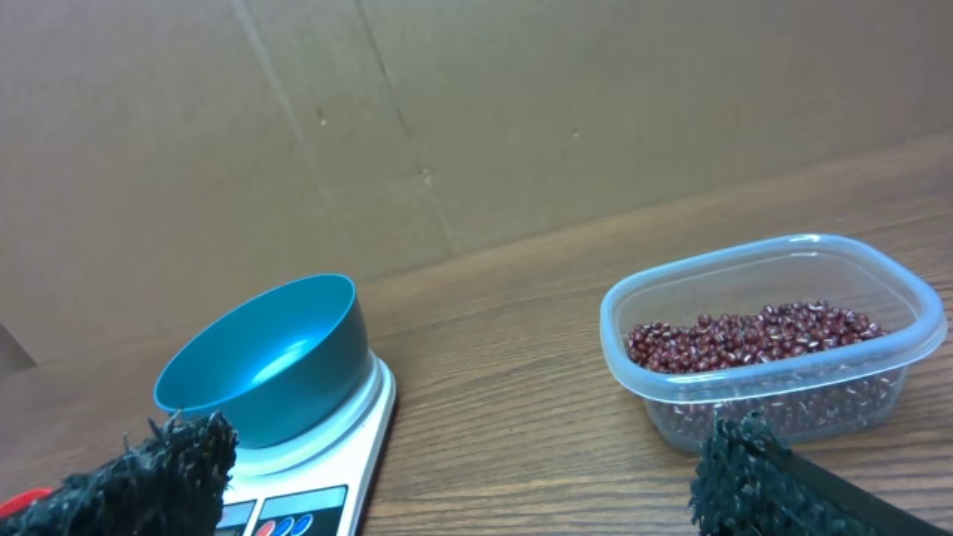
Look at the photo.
> The blue bowl at (x=292, y=337) lands on which side, right or left, if the image is flipped top-to-bottom?
left
> Which side edge of the image is the white scale at (x=300, y=486) close to, right or left?
left
